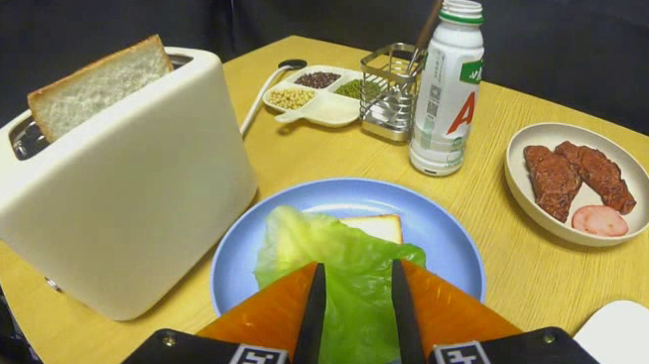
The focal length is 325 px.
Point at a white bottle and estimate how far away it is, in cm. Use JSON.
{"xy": [447, 91], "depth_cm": 29.5}
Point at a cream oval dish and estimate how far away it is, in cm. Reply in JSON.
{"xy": [521, 200], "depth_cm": 29.1}
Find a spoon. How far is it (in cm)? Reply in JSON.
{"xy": [292, 65], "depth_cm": 62.1}
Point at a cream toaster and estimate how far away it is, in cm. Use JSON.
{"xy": [124, 205], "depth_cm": 16.9}
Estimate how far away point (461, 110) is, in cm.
30.6
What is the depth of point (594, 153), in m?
0.350
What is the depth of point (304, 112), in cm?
45.5
